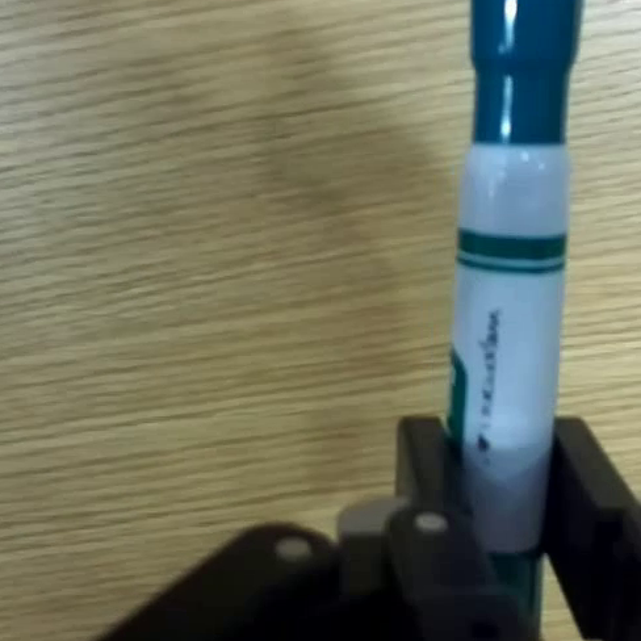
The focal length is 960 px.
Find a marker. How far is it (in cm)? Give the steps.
Pixel: (508, 181)
Endpoints: (457, 252), (563, 257)
Apparent size = √((563 - 457)² + (257 - 252)²) = 106 px
True size ≈ 1.6 cm
Depth = focal length · true size / apparent size = 960 · 1.6 / 106 = 14.5 cm
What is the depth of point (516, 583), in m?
0.163
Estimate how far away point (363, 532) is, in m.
0.135
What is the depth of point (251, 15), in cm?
29.7
